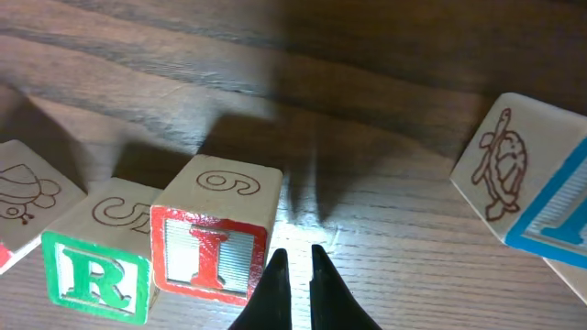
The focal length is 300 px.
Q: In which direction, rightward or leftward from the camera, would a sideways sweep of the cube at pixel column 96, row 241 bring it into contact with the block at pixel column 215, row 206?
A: Rightward
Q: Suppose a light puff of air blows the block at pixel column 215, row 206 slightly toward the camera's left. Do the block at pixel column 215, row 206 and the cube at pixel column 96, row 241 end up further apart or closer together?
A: Closer together
